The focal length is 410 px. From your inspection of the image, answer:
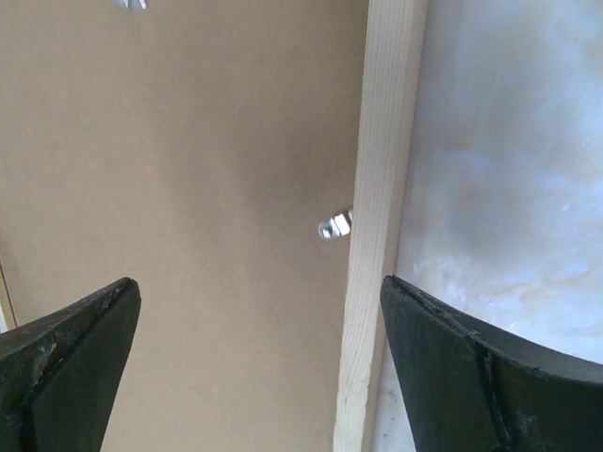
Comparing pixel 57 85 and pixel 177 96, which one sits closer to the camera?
pixel 177 96

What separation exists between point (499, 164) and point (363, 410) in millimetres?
138

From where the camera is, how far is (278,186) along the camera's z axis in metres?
0.195

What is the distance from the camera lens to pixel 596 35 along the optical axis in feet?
0.435

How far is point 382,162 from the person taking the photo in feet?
0.555

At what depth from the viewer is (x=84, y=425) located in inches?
3.91

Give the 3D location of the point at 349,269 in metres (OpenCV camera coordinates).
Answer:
(0.022, 0.020, 0.190)

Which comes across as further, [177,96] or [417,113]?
[177,96]

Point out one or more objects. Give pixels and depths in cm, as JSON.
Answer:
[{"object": "board", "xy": [154, 140], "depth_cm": 22.1}]

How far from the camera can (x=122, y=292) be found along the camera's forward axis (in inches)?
4.98

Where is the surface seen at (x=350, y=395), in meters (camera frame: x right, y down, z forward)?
(0.025, 0.089, 0.213)

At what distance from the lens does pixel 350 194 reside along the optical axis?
18.0 cm

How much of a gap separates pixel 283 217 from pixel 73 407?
0.125 m

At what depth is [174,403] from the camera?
291mm

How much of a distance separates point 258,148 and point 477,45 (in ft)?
0.319

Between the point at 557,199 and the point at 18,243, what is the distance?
37.4cm

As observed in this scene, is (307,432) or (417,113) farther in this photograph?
(307,432)

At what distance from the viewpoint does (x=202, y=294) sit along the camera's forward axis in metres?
0.243
